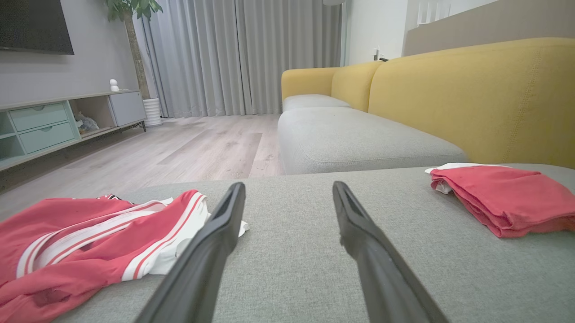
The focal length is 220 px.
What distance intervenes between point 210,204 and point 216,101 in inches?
139.70

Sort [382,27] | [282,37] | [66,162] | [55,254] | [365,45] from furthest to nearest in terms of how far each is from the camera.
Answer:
[282,37] > [365,45] > [382,27] > [66,162] > [55,254]

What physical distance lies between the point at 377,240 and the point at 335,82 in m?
2.664

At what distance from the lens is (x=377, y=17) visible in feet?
6.766

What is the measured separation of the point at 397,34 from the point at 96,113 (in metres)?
2.840

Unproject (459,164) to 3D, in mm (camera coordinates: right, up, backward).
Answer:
(288, 12, -359)

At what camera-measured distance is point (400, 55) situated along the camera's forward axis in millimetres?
1701

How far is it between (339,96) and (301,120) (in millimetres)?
1413

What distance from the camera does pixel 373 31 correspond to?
2173 mm

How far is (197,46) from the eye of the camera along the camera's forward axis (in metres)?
3.242

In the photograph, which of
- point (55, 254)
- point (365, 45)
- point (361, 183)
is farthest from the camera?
point (365, 45)

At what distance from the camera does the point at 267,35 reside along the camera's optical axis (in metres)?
3.233

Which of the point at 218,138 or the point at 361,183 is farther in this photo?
the point at 218,138

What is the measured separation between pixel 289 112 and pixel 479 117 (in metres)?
0.979

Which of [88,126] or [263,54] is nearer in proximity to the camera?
[88,126]

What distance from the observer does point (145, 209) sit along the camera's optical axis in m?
0.307

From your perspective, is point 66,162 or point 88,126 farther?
point 88,126

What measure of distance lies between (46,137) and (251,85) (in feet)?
8.437

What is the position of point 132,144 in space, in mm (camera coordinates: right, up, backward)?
(-1532, 269, -2135)

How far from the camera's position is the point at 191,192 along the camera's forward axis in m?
0.329

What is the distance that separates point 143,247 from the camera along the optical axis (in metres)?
0.251

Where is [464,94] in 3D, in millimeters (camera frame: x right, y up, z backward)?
(626, 271, -753)

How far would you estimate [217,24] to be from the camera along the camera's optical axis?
3.146 meters
